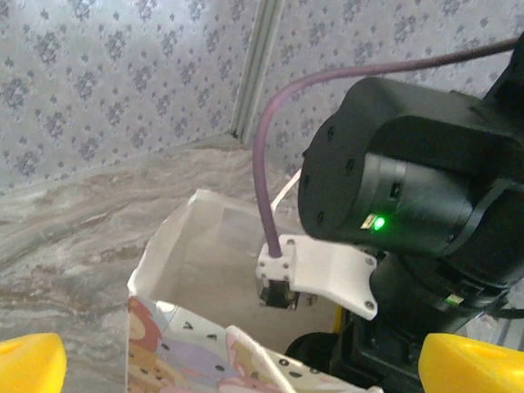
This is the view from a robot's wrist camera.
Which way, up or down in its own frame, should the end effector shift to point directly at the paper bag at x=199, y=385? down
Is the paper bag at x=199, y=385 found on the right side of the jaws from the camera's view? no
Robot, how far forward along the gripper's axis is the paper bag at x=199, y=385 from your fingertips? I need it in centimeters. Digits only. 10.1
